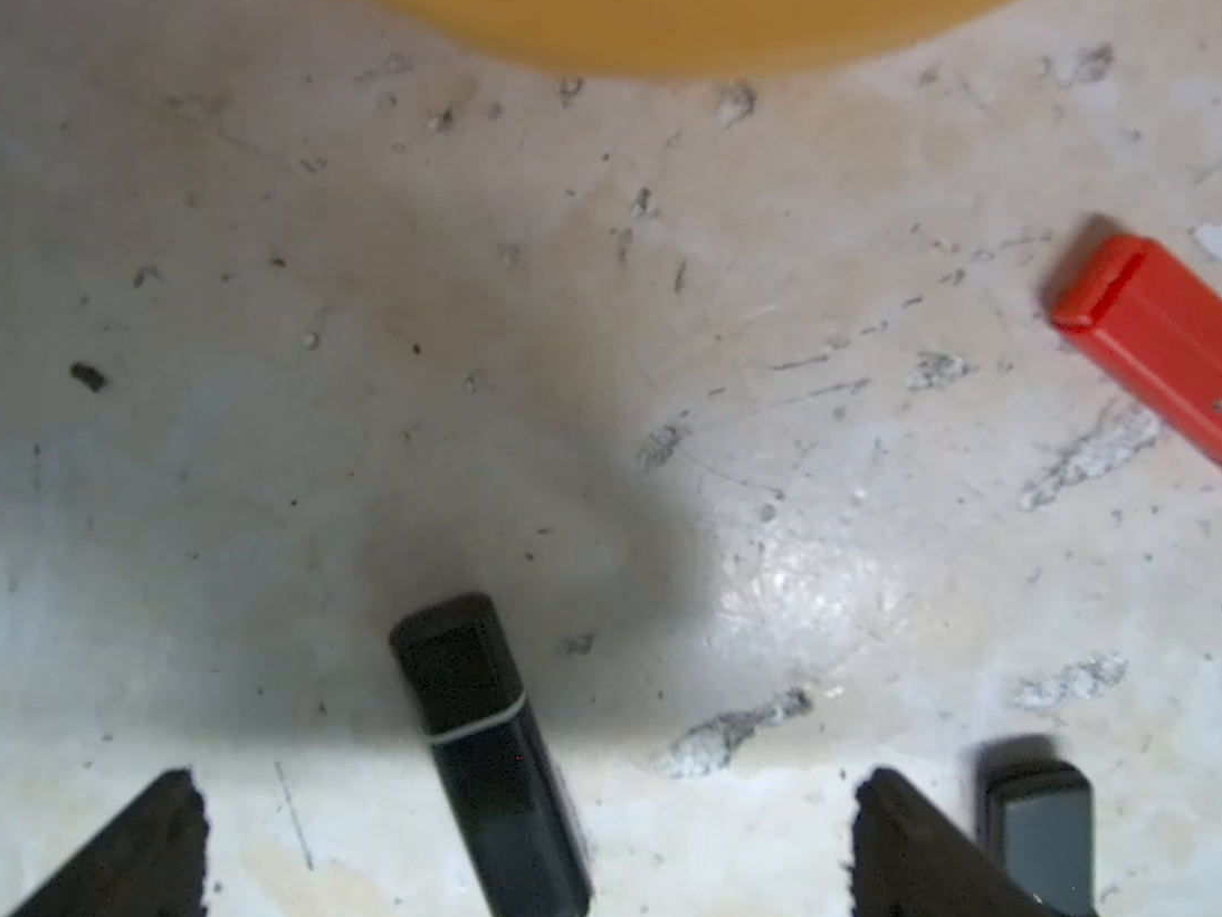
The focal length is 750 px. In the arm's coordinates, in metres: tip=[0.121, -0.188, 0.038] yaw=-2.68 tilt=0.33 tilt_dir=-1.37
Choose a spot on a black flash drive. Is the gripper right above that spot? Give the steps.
Black flash drive: pixel (447, 640)
Going straight down, the gripper lands at: (533, 677)
Error right in the picture ≈ -0.014 m
Error up in the picture ≈ 0.008 m
Picture right, in the arm's axes = (cos(yaw), sin(yaw)) = (cos(-2.68), sin(-2.68)) = (-0.895, -0.445)
Picture up, in the arm's axes = (-sin(yaw), cos(yaw)) = (0.445, -0.895)
Move = error right · picture right + error up · picture up = -0.014 · (-0.895, -0.445) + 0.008 · (0.445, -0.895) = (0.016, -0.001) m
New position = tip + move = (0.121, -0.188) + (0.016, -0.001) = (0.137, -0.189) m
Length of the move = √(0.016² + (-0.001)²) = 0.016 m
Lined up (within 0.02 m)? 0.016 < 0.02, so yes
